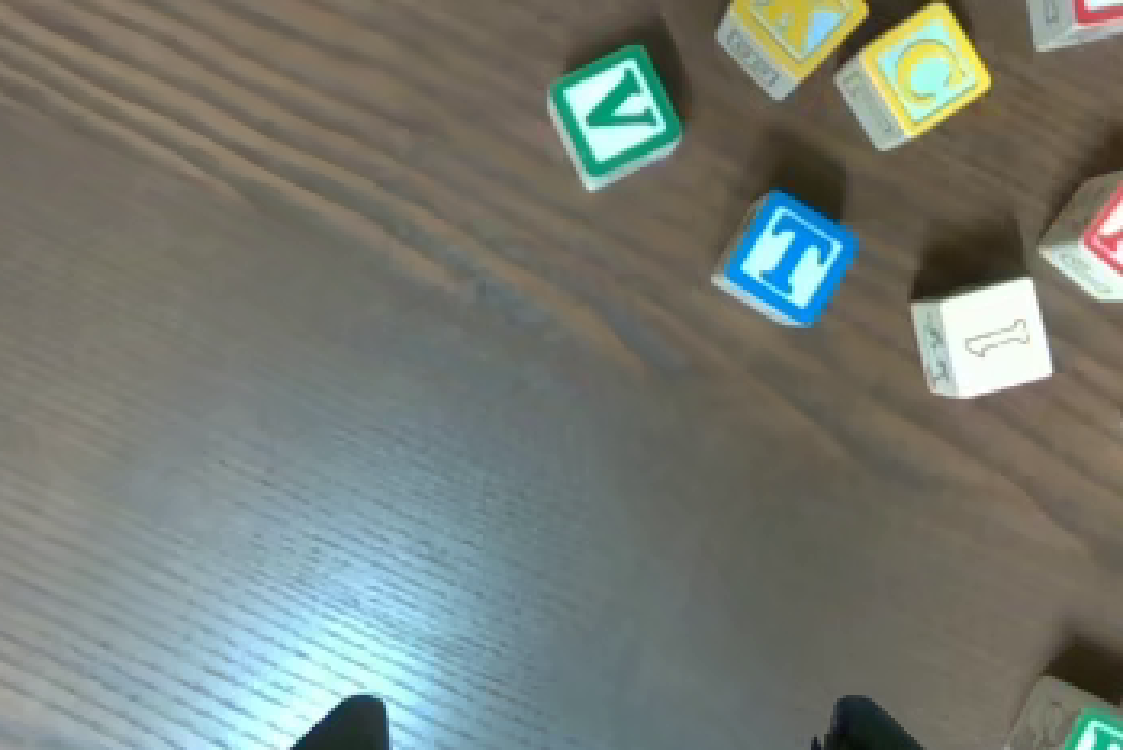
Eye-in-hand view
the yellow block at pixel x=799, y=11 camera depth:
29.9 cm
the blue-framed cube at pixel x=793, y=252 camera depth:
30.4 cm
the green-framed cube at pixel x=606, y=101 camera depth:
29.9 cm
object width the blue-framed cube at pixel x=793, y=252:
3.2 cm
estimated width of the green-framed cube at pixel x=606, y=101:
3.1 cm
